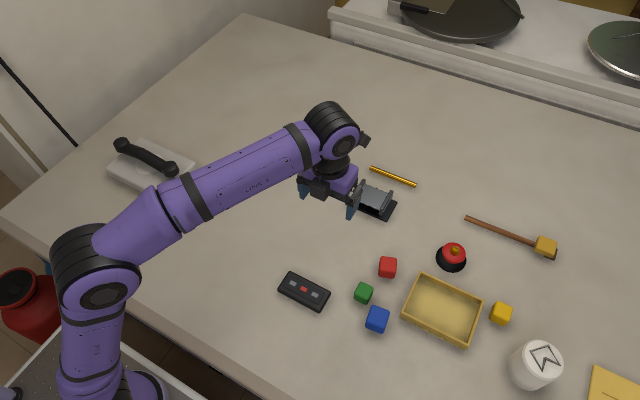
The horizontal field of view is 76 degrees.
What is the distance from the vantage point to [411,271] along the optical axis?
1.35 meters

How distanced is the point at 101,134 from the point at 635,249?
2088 mm

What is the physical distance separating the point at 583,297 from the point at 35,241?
184.8cm

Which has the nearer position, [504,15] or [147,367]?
[147,367]

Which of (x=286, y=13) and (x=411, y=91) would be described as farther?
(x=286, y=13)

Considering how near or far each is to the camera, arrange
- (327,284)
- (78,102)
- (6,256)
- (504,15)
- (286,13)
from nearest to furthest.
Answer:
(327,284) → (78,102) → (504,15) → (6,256) → (286,13)

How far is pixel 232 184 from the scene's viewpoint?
1.942 feet

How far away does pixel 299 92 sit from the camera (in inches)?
74.48

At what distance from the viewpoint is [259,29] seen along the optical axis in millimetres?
2206

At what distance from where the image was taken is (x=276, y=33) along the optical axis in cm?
218.1

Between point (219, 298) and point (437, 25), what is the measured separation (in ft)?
5.05

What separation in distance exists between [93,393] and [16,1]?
1.40m

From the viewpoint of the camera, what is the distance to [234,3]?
2425 mm

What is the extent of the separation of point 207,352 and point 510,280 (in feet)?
3.20

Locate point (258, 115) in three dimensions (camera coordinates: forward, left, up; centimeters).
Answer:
(180.5, 27.2, 37.4)

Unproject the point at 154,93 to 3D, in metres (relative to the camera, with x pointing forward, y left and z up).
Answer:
(1.907, 0.774, 0.498)

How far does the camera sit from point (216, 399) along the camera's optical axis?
6.382 feet

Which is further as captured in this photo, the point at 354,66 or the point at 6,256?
the point at 6,256

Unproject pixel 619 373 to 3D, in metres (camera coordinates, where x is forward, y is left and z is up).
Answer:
(1.149, -0.844, -0.489)

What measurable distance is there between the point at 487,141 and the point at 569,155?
0.32m

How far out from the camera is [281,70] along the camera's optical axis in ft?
6.53

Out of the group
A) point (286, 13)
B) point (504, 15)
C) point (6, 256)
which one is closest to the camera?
point (504, 15)

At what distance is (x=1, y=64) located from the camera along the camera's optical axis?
56.62 inches
